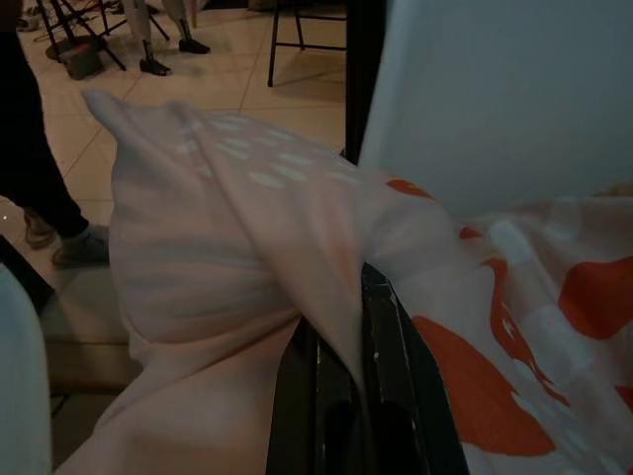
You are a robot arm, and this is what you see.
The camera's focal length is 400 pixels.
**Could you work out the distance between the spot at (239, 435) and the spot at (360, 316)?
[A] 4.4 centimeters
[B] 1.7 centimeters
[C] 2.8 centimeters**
A

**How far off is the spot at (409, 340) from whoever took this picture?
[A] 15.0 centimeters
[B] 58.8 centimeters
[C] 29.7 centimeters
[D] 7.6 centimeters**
D

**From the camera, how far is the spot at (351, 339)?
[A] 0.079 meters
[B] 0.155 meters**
A

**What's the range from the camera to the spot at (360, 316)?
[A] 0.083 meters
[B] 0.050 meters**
A

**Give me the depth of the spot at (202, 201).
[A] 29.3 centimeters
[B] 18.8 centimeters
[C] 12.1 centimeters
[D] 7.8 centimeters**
C

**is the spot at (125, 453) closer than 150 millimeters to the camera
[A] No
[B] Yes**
B

